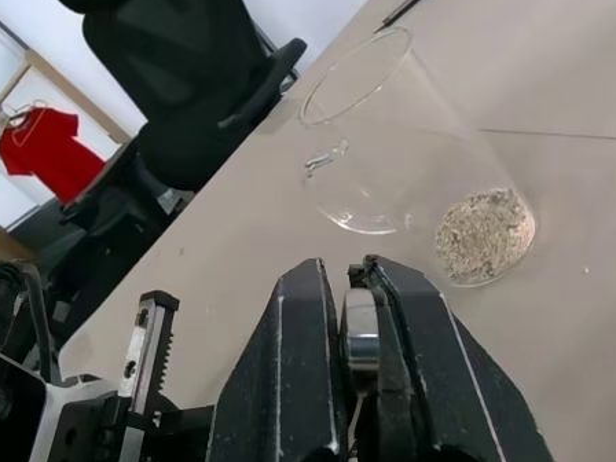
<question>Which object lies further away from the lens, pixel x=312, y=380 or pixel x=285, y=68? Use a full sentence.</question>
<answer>Of pixel x=312, y=380 and pixel x=285, y=68, the camera is farther from pixel x=285, y=68.</answer>
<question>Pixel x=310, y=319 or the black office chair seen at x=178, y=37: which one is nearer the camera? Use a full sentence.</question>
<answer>The nearer to the camera, of pixel x=310, y=319 and the black office chair seen at x=178, y=37, is pixel x=310, y=319.</answer>
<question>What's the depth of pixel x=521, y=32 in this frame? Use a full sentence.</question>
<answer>Measured from the camera, pixel x=521, y=32 is 41.1 cm away.</answer>
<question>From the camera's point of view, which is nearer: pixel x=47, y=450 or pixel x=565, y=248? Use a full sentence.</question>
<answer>Looking at pixel x=47, y=450 and pixel x=565, y=248, the camera sits closer to pixel x=47, y=450.</answer>
